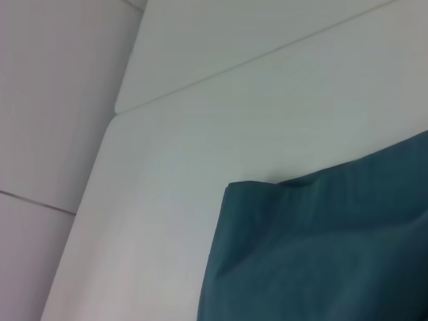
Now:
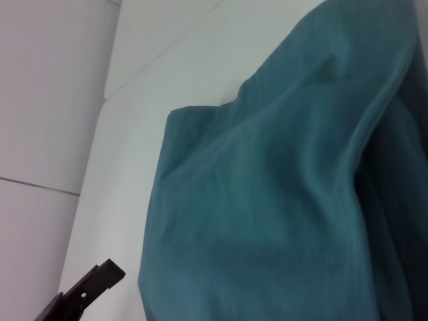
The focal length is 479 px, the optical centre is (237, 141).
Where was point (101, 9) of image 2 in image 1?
[120, 12]
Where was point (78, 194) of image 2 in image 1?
[73, 213]
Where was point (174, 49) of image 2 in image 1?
[215, 84]
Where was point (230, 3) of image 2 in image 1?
[299, 53]
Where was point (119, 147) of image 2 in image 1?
[131, 176]
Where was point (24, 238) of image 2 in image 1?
[6, 257]
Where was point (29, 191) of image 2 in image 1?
[19, 205]
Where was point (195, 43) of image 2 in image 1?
[245, 86]
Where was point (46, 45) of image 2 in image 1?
[57, 45]
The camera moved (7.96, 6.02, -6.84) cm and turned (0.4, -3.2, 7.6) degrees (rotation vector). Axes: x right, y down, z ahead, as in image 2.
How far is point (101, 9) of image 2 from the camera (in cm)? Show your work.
Match in image 1: (120, 12)
Lens distortion: small
Corrected for the turn = (120, 12) rotated by (-0.4, 3.2, -7.6) degrees = (133, 32)
Disparity in x = 133 - 101 = 32 px
Pixels from centre = 133 - 237 = -104 px
Depth = (focal length * move right - pixels from centre * move ahead) / disparity = (479 * 7.96 - (-104) * (-6.84)) / 32 = (3812.84 - 711.36) / 32 = 3101.48 / 32 = 96.9 cm
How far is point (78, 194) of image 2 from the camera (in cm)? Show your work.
Match in image 1: (73, 213)
Lens distortion: small
Corrected for the turn = (73, 213) rotated by (-0.4, 3.2, -7.6) degrees = (113, 234)
Disparity in y = 234 - 194 = 40 px
Pixels from centre = 234 - 141 = 93 px
Depth = (focal length * move down - pixels from centre * move ahead) / disparity = (479 * 6.02 - 93 * (-6.84)) / 40 = (2883.58 - (-636.12)) / 40 = 3519.7 / 40 = 88.0 cm
